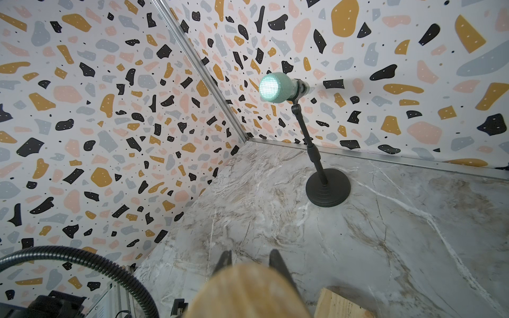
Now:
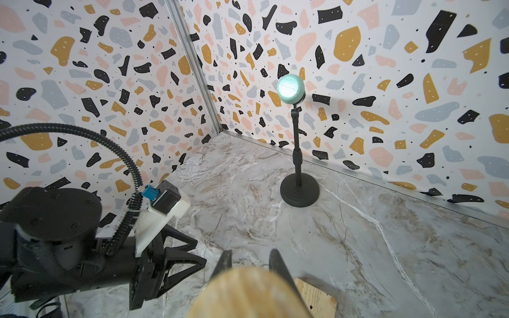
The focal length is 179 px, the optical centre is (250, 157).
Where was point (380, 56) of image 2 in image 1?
[388, 16]
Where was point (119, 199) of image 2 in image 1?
[167, 217]
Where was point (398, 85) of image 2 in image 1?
[421, 42]
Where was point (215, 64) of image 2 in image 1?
[227, 79]
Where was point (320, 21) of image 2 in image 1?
[309, 5]
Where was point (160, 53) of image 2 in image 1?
[180, 84]
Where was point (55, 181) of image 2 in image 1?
[118, 208]
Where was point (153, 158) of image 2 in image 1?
[189, 177]
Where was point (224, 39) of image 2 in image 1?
[228, 54]
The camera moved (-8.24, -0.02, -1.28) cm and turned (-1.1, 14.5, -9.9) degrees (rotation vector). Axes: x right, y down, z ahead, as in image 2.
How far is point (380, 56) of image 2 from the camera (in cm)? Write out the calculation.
Same point in image 1: (388, 16)
Lens distortion: small, but non-square pixels can throw off triangulation
Estimated depth ~ 38.1 cm
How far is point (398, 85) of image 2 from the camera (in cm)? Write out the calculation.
Same point in image 1: (421, 42)
Lens distortion: small, but non-square pixels can throw off triangulation
Estimated depth ~ 39.1 cm
